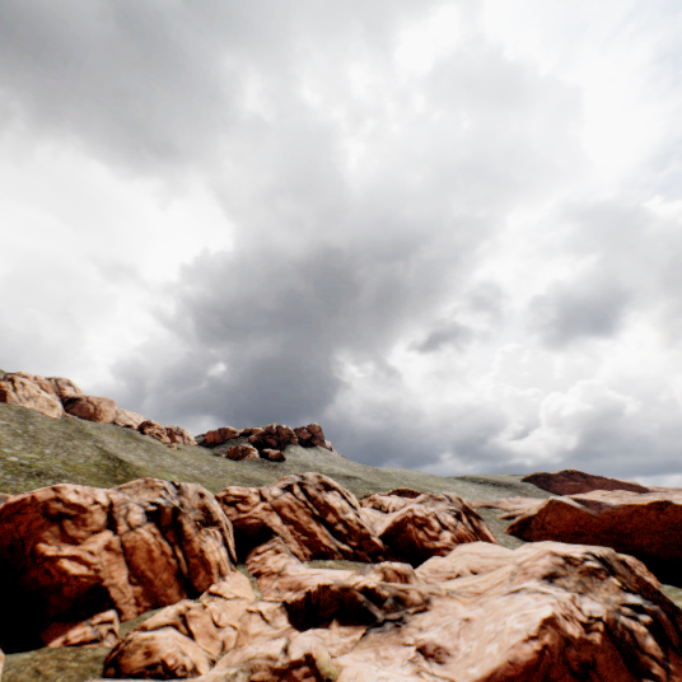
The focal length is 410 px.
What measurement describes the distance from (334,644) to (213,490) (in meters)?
39.0

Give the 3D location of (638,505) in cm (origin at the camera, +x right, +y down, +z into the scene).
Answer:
(3355, 1903, 4592)

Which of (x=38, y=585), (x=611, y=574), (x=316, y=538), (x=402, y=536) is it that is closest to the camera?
(x=38, y=585)

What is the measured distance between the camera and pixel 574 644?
15312 millimetres

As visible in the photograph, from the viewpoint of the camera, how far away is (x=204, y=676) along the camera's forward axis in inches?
665

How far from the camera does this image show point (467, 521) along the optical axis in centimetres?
4255

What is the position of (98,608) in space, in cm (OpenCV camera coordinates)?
(-1267, 1414, 2037)

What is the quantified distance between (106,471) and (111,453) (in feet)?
25.7

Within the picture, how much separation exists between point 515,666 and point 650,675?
5.79 metres

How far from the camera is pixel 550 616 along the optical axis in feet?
51.6

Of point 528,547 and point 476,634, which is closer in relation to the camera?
point 476,634

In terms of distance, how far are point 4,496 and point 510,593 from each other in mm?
35704

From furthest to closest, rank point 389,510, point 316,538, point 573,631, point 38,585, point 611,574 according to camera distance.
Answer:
point 389,510 → point 316,538 → point 611,574 → point 38,585 → point 573,631

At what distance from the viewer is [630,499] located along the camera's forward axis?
177ft

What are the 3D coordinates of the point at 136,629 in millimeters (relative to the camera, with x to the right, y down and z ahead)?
(-9876, 14063, 18835)

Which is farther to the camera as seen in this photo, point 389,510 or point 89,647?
point 389,510

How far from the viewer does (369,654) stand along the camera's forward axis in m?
18.9

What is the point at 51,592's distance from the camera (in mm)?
19718

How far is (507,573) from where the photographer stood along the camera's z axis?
2337 cm

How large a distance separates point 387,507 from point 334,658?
35.4 meters

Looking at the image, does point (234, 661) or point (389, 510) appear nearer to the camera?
point (234, 661)

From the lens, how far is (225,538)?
29.7 meters

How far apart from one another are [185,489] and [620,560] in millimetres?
29038
